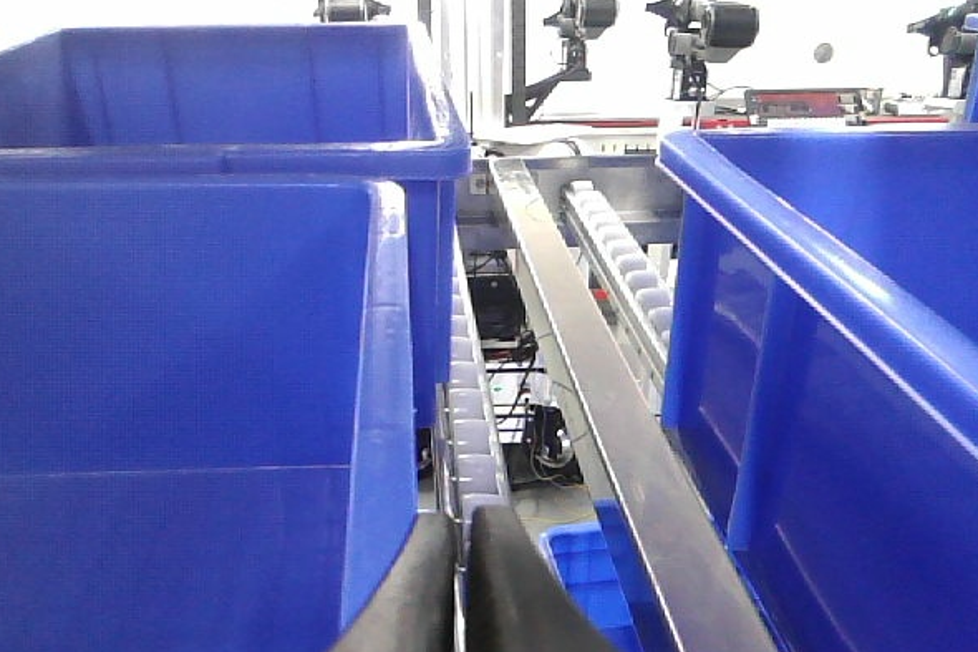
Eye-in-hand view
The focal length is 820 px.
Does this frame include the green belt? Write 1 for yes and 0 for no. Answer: 0
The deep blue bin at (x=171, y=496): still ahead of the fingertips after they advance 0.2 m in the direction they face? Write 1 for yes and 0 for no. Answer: 1
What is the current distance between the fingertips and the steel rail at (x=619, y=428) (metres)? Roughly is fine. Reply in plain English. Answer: About 0.32 m.
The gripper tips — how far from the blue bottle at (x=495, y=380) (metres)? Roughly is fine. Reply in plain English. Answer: This image doesn't seem to have a blue bottle in it.
